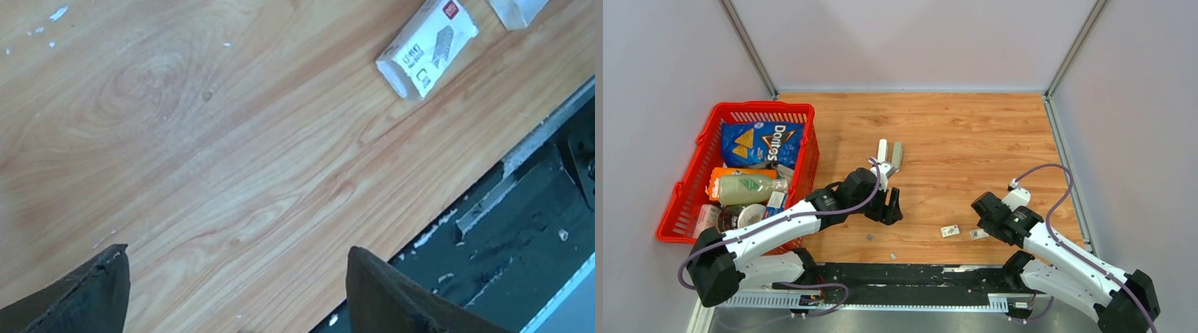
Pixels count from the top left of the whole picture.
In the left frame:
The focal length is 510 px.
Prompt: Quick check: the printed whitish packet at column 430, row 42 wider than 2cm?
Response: yes

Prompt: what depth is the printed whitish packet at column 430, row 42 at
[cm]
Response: Maybe 27.5cm.

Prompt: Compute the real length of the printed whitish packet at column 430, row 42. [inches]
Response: I make the printed whitish packet at column 430, row 42 about 2.3in.

